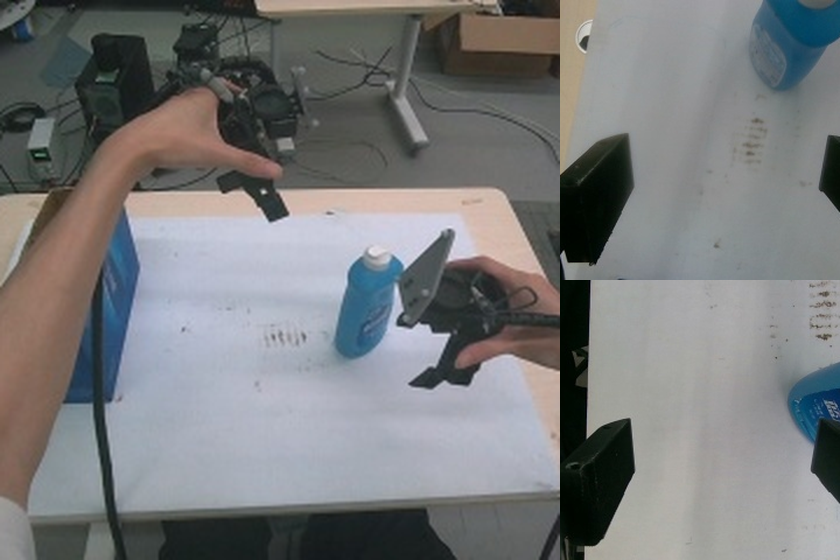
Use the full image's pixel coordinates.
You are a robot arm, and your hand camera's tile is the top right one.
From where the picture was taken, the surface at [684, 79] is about 359 mm away.
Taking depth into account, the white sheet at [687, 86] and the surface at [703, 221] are 189 mm apart.
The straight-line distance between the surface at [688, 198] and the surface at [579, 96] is 222 mm.
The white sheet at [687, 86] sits 358 mm from the camera.
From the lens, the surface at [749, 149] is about 346 mm away.
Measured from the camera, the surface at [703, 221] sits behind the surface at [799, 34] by 163 mm.
